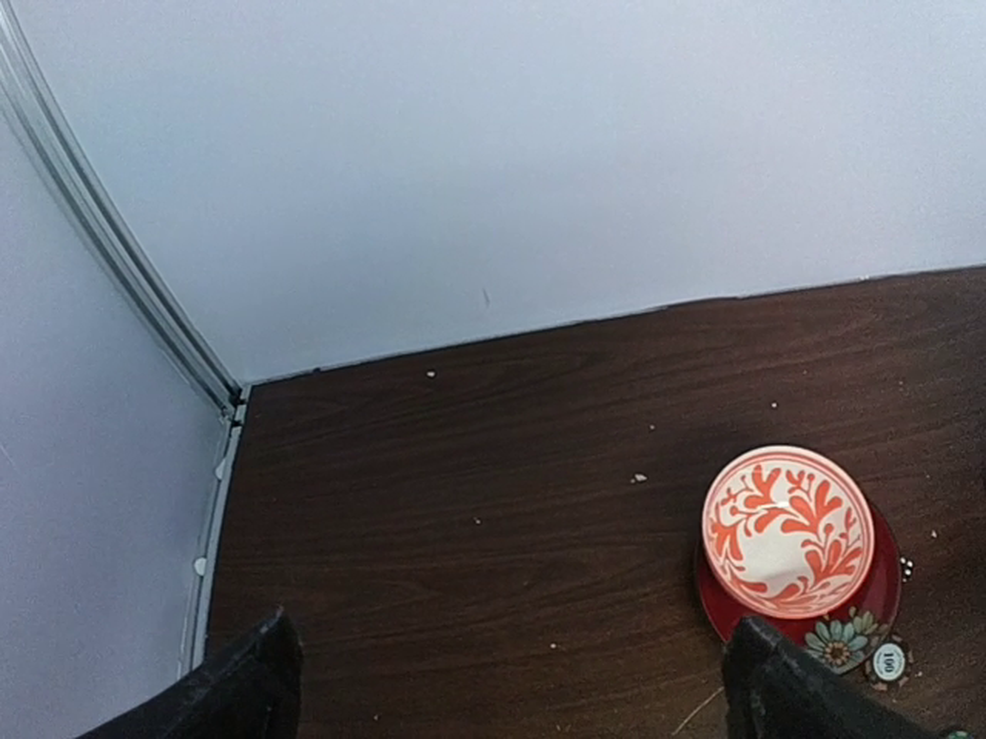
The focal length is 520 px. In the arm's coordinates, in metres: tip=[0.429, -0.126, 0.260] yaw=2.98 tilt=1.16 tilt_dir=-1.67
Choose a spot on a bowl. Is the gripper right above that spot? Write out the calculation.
Bowl: pixel (789, 539)
Going straight down, the gripper lands at: (565, 730)
Error right in the picture ~ 0.161 m
Error up in the picture ~ 0.106 m
Picture right, in the arm's axes = (cos(yaw), sin(yaw)) = (cos(2.98), sin(2.98)) = (-0.987, 0.161)
Picture up, in the arm's axes = (-sin(yaw), cos(yaw)) = (-0.161, -0.987)
Move = error right * picture right + error up * picture up = 0.161 * (-0.987, 0.161) + 0.106 * (-0.161, -0.987) = (-0.176, -0.079) m
Target = tip + move = (0.429, -0.126) + (-0.176, -0.079) = (0.253, -0.205) m
Distance to move = sqrt((-0.176)**2 + (-0.079)**2) = 0.193 m
Lined up (within 0.02 m)? 0.193 >= 0.02, so no
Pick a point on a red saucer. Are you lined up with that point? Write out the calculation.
Red saucer: pixel (840, 638)
Going straight down, the gripper lands at: (565, 730)
Error right in the picture ~ 0.188 m
Error up in the picture ~ 0.033 m
Picture right, in the arm's axes = (cos(yaw), sin(yaw)) = (cos(2.98), sin(2.98)) = (-0.987, 0.161)
Picture up, in the arm's axes = (-sin(yaw), cos(yaw)) = (-0.161, -0.987)
Move = error right * picture right + error up * picture up = 0.188 * (-0.987, 0.161) + 0.033 * (-0.161, -0.987) = (-0.191, -0.002) m
Target = tip + move = (0.429, -0.126) + (-0.191, -0.002) = (0.238, -0.128) m
Distance to move = sqrt((-0.191)**2 + (-0.002)**2) = 0.191 m
Lined up (within 0.02 m)? 0.191 >= 0.02, so no
